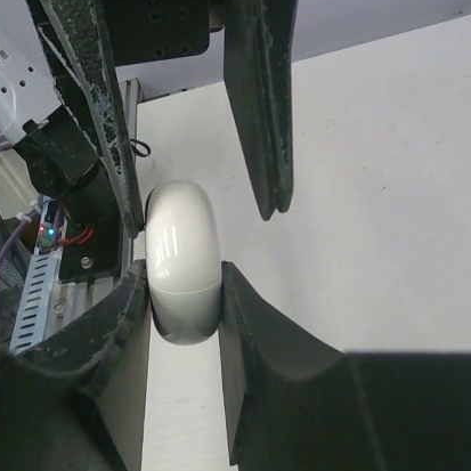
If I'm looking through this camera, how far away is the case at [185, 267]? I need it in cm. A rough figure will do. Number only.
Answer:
11
